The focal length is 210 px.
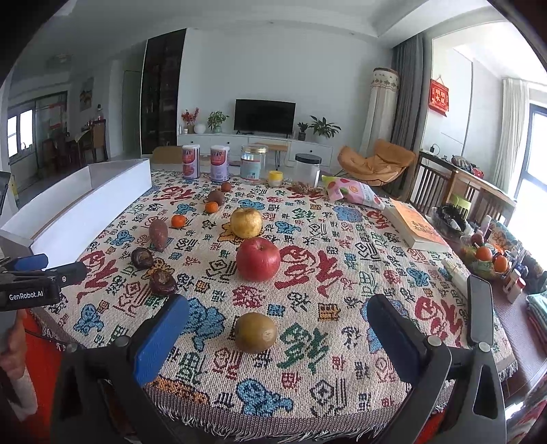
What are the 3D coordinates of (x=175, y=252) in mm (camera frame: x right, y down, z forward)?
(-183, 31, 348)

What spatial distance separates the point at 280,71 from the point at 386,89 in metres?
1.460

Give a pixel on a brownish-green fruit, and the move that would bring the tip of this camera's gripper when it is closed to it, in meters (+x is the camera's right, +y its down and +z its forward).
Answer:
(255, 332), offset (-0.022, 0.063, 0.068)

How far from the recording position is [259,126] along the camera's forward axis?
2.715m

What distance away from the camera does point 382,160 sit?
6.934 feet

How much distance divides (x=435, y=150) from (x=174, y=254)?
2648mm

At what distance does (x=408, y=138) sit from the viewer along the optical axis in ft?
6.497

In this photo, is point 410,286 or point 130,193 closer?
point 410,286

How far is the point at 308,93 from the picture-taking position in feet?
7.958

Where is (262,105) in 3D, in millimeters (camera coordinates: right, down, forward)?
(-207, -1813, 2554)

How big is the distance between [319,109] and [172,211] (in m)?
2.794

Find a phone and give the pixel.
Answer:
(479, 313)

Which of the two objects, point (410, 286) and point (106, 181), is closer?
point (410, 286)

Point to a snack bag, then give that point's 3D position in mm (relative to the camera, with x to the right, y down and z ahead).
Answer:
(352,191), at (231, -131, 605)

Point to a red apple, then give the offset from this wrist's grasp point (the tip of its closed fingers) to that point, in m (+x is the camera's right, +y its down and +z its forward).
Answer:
(257, 259), offset (-0.027, -0.003, 0.158)

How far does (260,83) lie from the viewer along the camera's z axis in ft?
7.910

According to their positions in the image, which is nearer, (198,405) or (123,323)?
(198,405)

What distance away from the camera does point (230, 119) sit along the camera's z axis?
2704 millimetres

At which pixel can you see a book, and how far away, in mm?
(417, 228), 466 mm

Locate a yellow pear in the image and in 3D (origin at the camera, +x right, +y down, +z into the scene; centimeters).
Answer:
[245,223], at (-5.7, -2.1, 38.2)

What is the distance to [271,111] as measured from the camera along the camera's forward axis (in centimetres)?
258.9

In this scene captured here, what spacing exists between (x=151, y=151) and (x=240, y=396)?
148.94 inches

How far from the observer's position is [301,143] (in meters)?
2.668
